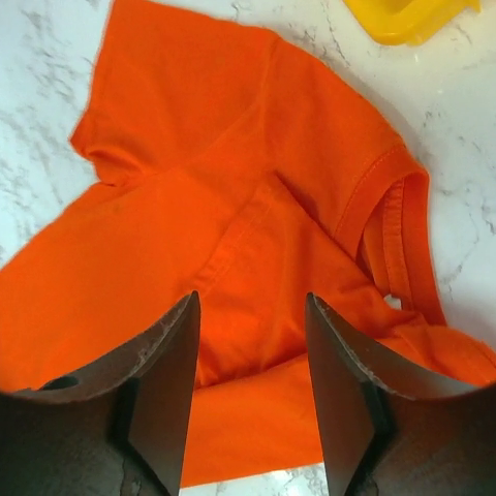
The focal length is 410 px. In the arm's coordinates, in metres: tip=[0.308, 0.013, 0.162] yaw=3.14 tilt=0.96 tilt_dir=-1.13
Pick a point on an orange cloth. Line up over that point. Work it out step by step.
Orange cloth: at (256, 188)
Going straight down, the gripper lands at: (359, 274)
Gap right in the image ≈ -0.075 m
Gap up in the image ≈ 0.060 m
Image right, in the arm's axes = (cos(yaw), sin(yaw)) = (cos(3.14), sin(3.14)) = (-1.000, 0.002)
Image up, in the arm's axes = (-sin(yaw), cos(yaw)) = (-0.002, -1.000)
Move = gap right × image right + gap up × image up = -0.075 × (-1.000, 0.002) + 0.060 × (-0.002, -1.000) = (0.075, -0.060) m
Goal = tip + move = (0.308, 0.013) + (0.075, -0.060) = (0.383, -0.047) m
Length of the move = √(0.075² + (-0.060)²) = 0.096 m
Lined up before the move (within 0.02 m)? 0.096 ≥ 0.02, so no
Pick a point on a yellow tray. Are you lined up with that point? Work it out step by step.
Yellow tray: at (393, 21)
Going straight down, the gripper lands at: (359, 274)
Gap right in the image ≈ 0.033 m
Gap up in the image ≈ 0.130 m
Image right, in the arm's axes = (cos(yaw), sin(yaw)) = (cos(3.14), sin(3.14)) = (-1.000, 0.002)
Image up, in the arm's axes = (-sin(yaw), cos(yaw)) = (-0.002, -1.000)
Move = gap right × image right + gap up × image up = 0.033 × (-1.000, 0.002) + 0.130 × (-0.002, -1.000) = (-0.033, -0.130) m
Goal = tip + move = (0.308, 0.013) + (-0.033, -0.130) = (0.275, -0.117) m
Length of the move = √((-0.033)² + (-0.130)²) = 0.134 m
Lined up (within 0.02 m)? 0.134 ≥ 0.02, so no
